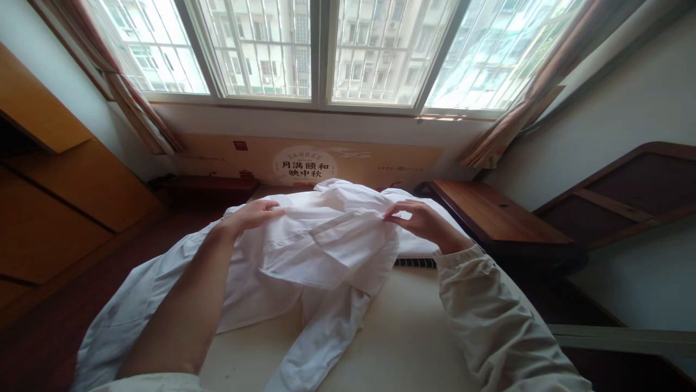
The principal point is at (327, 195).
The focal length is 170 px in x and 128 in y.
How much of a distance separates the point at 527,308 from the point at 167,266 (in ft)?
2.169

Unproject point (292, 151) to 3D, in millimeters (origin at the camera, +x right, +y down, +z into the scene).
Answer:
(-282, -471, 1379)

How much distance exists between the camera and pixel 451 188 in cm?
122.2

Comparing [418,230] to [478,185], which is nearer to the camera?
[418,230]

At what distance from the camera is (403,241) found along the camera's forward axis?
447mm

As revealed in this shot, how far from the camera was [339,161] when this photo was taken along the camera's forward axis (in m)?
1.405

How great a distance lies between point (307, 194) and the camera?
669 mm

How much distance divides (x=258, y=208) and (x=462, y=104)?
154.4 centimetres

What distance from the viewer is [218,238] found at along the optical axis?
30.4 cm

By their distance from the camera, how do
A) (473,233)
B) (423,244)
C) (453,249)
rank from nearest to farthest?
(453,249), (423,244), (473,233)

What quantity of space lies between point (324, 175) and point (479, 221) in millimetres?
1098

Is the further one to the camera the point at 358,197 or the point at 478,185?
the point at 478,185

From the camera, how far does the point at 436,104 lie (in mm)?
1151

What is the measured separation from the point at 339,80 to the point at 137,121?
1.425 metres

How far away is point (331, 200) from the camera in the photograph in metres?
0.629

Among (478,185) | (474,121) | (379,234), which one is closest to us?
(379,234)

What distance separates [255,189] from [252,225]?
1354 mm

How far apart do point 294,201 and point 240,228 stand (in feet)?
1.012

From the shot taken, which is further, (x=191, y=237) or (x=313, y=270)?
(x=191, y=237)

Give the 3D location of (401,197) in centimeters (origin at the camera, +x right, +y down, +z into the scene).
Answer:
(26.6, 0.5, 61.7)

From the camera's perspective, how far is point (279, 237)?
370 mm

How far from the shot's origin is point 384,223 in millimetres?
402

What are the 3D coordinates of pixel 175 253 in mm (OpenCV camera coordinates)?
(-374, 185, 423)
